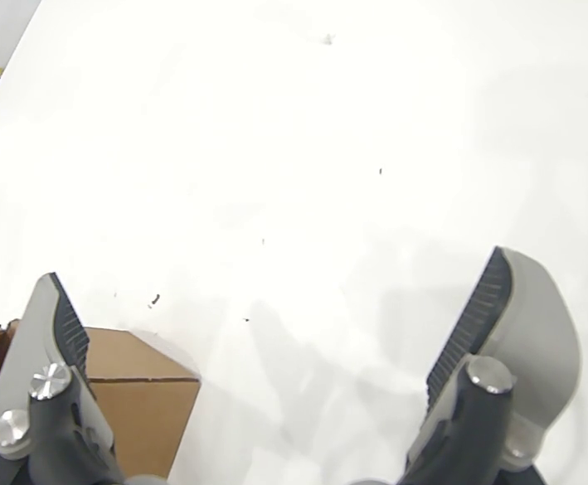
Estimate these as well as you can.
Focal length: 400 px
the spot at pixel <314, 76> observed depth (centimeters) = 26
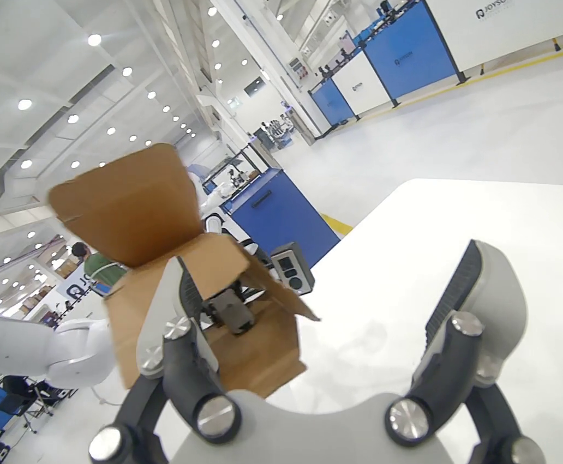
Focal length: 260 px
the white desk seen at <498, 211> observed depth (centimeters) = 46
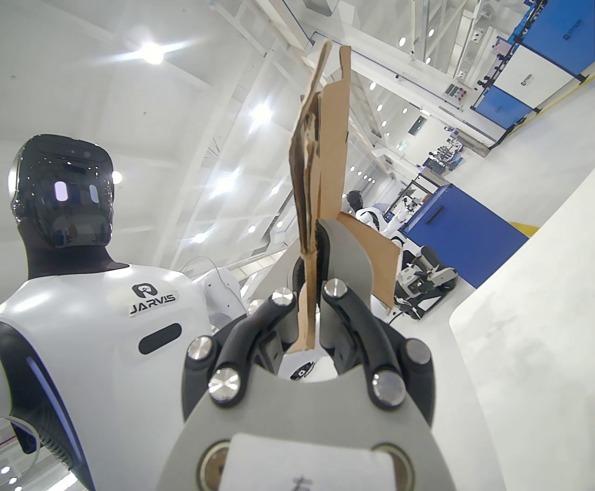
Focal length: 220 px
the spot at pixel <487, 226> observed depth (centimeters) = 128
